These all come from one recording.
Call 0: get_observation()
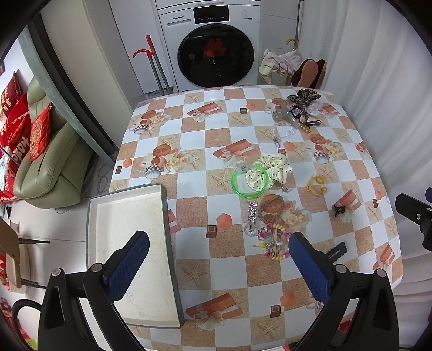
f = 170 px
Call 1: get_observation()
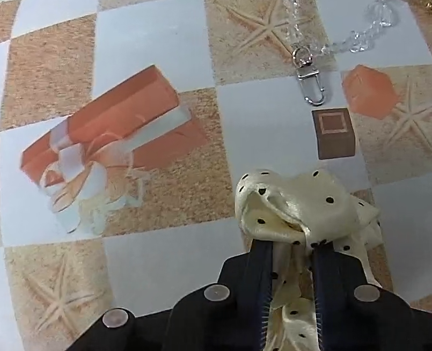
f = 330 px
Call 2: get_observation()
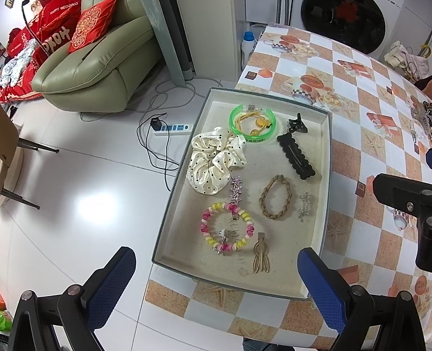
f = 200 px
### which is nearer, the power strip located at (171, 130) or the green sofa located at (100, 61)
The green sofa

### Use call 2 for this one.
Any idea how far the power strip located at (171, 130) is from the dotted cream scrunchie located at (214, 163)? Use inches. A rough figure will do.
32in

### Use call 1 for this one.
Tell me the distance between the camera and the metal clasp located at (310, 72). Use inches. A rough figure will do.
6in

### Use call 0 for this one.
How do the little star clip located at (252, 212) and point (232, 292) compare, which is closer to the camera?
Point (232, 292)

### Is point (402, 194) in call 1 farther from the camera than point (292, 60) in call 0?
Nope

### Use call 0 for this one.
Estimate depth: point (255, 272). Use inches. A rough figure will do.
11in

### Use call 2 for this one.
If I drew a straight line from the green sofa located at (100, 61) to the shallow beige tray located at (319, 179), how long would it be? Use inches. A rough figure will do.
35in

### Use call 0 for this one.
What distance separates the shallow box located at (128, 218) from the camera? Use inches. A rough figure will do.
13in

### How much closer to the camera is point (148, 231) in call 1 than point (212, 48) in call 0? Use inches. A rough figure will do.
25in

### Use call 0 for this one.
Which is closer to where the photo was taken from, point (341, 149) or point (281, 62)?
Point (341, 149)

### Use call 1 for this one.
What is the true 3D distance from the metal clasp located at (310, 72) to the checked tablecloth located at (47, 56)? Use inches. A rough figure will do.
6in

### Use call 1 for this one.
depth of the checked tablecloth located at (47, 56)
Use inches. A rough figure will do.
7in

